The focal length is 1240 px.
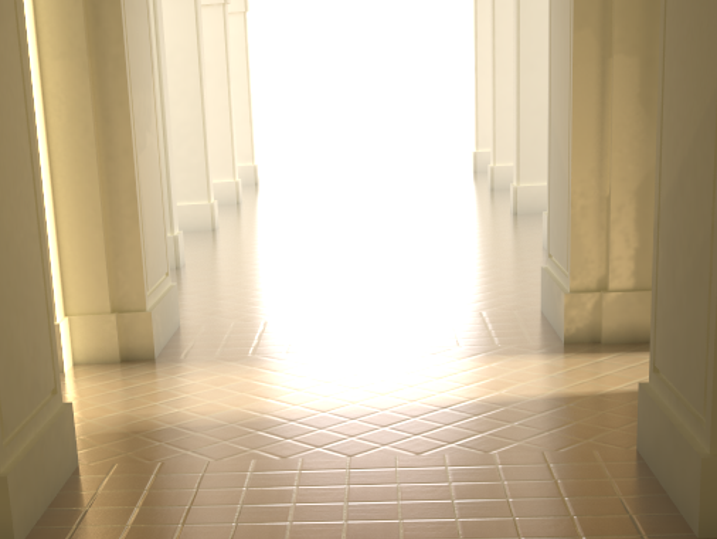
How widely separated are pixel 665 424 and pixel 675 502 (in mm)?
454

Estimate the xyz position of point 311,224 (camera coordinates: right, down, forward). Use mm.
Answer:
(-756, -686, 19740)

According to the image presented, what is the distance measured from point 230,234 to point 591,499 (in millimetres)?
12722

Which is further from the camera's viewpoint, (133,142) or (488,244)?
(488,244)

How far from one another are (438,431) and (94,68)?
4436 millimetres

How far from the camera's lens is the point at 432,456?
775 centimetres

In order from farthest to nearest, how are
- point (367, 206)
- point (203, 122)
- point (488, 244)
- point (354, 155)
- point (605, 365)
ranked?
point (354, 155) > point (367, 206) > point (203, 122) > point (488, 244) > point (605, 365)

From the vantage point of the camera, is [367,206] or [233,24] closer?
[367,206]

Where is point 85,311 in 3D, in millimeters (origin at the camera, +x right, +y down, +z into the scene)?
(-2365, 352, 10657)

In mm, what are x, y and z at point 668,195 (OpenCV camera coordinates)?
(1678, -387, 7135)

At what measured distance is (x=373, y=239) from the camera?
17.7 metres

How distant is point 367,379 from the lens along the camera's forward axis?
384 inches

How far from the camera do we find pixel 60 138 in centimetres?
1043

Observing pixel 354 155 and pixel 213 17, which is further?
pixel 354 155

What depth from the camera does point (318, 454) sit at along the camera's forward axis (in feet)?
25.8

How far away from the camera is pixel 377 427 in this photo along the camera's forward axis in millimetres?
8415

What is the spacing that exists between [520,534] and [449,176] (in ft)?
67.1

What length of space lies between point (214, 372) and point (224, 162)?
44.6 ft

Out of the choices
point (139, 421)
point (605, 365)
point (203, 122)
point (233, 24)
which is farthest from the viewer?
point (233, 24)

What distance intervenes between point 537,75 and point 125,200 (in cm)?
1013

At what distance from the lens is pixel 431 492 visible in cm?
707

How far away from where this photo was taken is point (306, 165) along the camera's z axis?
31929 millimetres

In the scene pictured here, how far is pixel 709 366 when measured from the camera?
20.6ft
